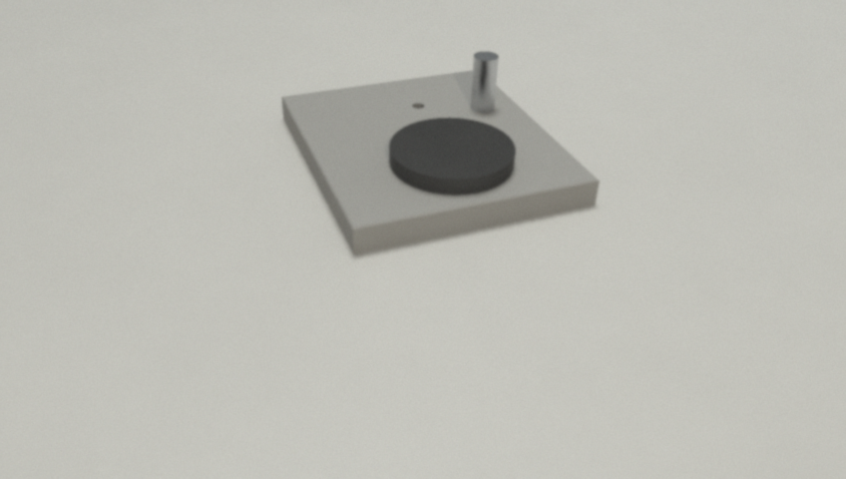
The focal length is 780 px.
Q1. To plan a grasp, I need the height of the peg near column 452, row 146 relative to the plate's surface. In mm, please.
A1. 6 millimetres.

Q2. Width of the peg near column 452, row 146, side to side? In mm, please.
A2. 42 millimetres.

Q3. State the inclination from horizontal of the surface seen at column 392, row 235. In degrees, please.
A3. 90 degrees.

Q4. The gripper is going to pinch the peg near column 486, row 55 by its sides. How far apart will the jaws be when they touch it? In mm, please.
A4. 9 millimetres.

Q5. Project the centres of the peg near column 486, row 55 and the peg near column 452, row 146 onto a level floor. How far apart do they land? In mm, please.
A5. 44 millimetres.

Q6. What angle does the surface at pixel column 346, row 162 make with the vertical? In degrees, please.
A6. 90 degrees.

